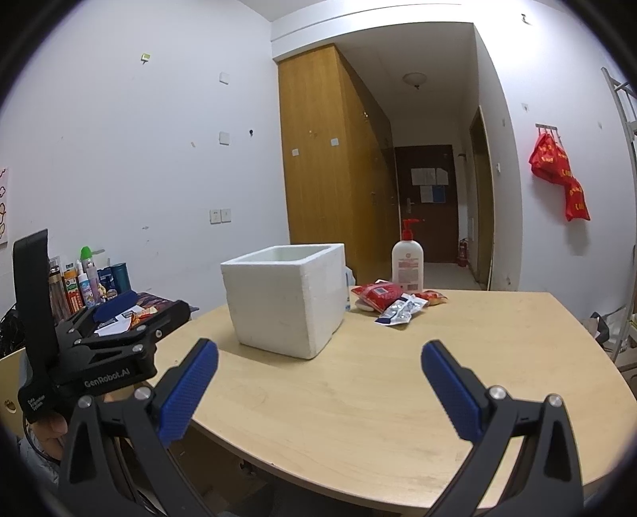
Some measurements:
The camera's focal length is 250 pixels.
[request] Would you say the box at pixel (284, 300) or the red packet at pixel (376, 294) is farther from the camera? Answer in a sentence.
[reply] It's the red packet.
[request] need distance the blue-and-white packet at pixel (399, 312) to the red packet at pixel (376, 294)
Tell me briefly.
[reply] Best guess: 2.6 in.
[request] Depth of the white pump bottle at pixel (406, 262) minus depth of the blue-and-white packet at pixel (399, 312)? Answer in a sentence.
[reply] My estimate is 3.9 in.
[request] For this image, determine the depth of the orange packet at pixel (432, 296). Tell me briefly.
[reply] About 20.7 in from the camera.
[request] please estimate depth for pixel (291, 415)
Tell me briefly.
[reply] Maybe 10.2 in.
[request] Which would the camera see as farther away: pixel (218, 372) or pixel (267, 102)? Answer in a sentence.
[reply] I'd go with pixel (267, 102).
